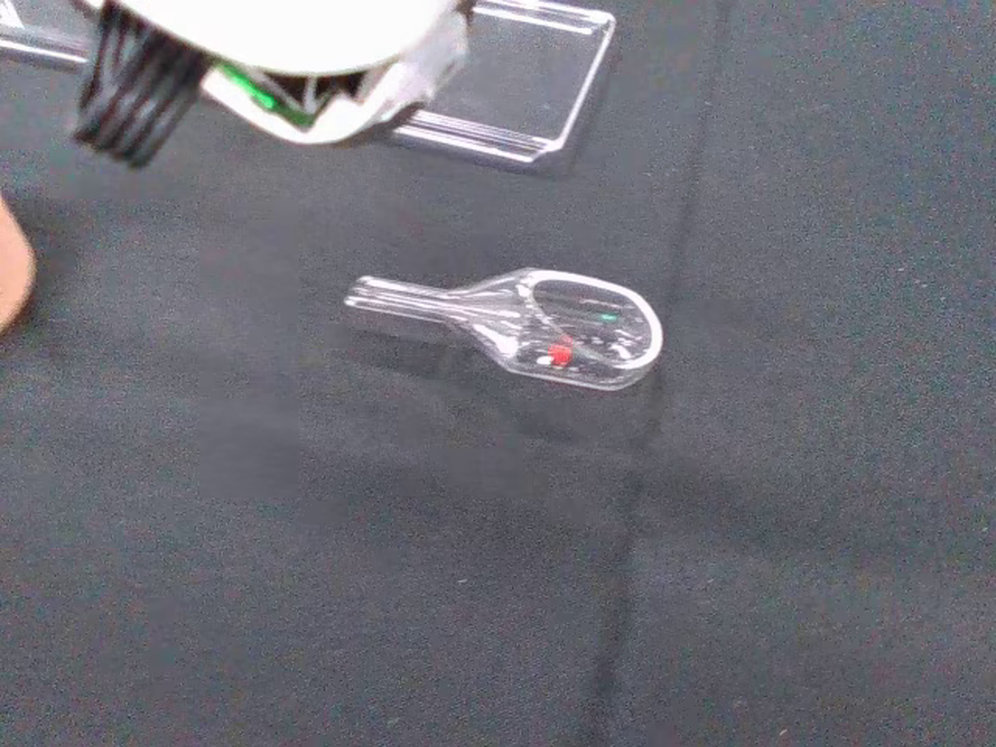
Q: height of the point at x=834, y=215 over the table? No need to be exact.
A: 0.00 meters
